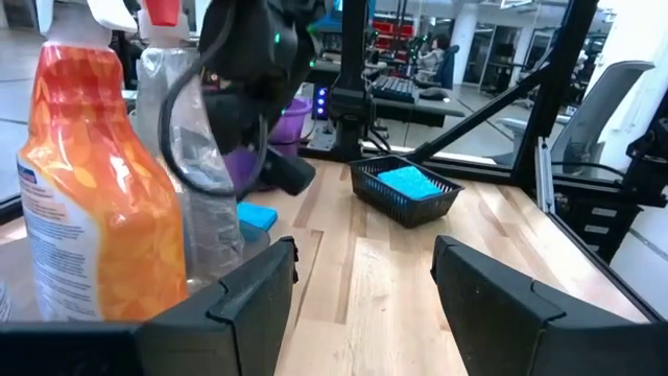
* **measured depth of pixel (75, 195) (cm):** 18
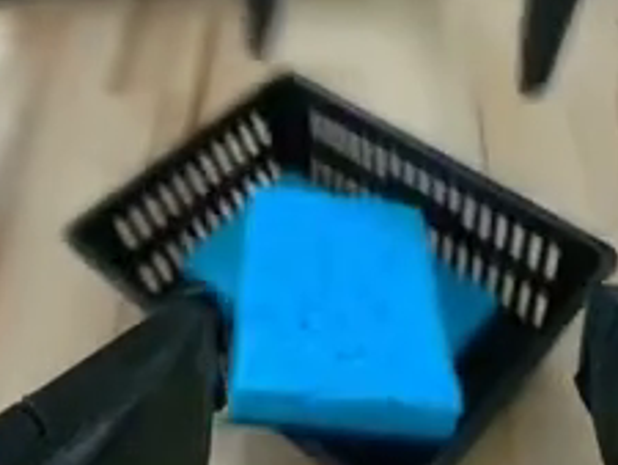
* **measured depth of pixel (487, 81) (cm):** 42
